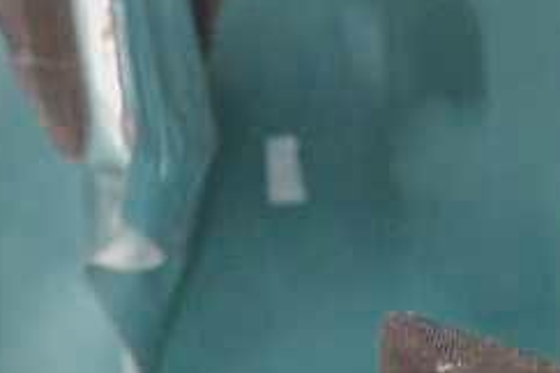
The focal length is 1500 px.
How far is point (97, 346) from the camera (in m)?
0.386
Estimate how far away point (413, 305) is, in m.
0.393
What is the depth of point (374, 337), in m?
0.391
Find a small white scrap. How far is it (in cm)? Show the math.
Location: (286, 171)
Endpoints: (280, 133), (288, 207)
Size in pixels = sqrt((288 - 280)^2 + (207 - 133)^2) = 74 px
Real size: about 2.0 cm
Distance from the camera = focal length * real size / size in pixels = 1500 * 2.0 / 74 = 40.5 cm
